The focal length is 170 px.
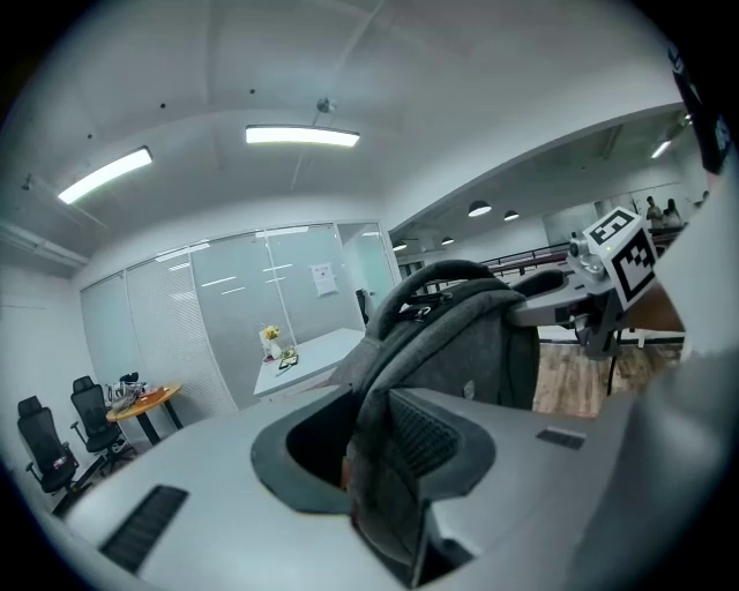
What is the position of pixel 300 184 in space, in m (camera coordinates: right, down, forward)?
(-1.110, -1.913, 2.521)

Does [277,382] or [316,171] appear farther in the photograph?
[316,171]

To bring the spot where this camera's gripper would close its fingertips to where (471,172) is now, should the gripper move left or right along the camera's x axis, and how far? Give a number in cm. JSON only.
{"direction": "right", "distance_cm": 132.2}

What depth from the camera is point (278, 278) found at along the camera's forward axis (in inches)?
91.01

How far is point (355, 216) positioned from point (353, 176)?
0.92 m

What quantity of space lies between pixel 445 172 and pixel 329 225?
195.0 centimetres

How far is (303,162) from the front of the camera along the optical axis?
244.3 centimetres

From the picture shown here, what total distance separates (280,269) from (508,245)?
6.04 m

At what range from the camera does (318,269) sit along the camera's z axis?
2.60m

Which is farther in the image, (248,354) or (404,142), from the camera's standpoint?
(404,142)

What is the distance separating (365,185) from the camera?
123.05 inches

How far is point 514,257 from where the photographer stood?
4.40m

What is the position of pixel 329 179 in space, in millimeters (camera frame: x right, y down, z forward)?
(-674, -2145, 2766)

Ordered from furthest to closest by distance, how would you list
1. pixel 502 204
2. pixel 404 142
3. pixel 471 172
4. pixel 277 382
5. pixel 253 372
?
pixel 502 204 > pixel 404 142 > pixel 253 372 > pixel 471 172 > pixel 277 382

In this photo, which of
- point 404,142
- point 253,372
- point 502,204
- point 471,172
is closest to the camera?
point 471,172

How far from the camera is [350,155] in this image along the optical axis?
8.697 ft

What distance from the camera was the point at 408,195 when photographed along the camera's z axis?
8.834ft

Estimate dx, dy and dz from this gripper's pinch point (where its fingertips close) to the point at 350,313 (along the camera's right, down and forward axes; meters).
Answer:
(-0.276, 0.206, 2.707)

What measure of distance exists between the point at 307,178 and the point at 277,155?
637 millimetres

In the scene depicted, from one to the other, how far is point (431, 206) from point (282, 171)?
2515mm

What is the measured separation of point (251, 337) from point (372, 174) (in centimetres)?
372.7

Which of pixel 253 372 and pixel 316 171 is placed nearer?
pixel 253 372

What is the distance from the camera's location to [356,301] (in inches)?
113.85

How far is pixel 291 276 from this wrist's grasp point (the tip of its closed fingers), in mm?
2567

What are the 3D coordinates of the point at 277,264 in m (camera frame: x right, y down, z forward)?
(-1.277, -0.469, 2.315)

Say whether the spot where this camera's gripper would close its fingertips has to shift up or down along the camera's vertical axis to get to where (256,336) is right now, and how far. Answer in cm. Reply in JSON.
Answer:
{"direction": "down", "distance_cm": 47.4}

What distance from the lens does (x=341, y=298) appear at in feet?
9.05
